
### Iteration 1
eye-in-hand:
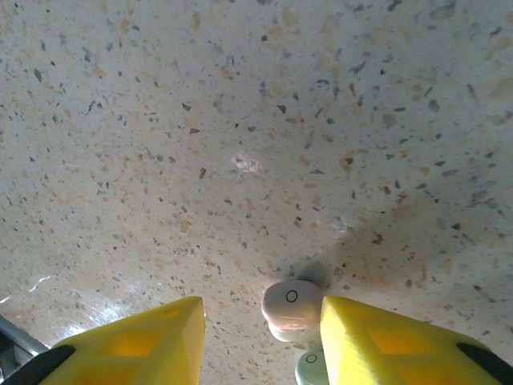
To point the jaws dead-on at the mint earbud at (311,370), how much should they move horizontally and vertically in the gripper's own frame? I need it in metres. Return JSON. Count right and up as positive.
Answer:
{"right_m": 0.02, "up_m": -0.03}

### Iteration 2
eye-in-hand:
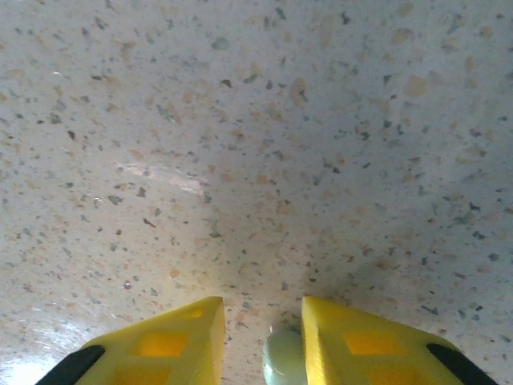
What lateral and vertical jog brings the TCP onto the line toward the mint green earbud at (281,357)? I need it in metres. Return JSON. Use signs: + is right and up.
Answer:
{"right_m": 0.01, "up_m": -0.01}
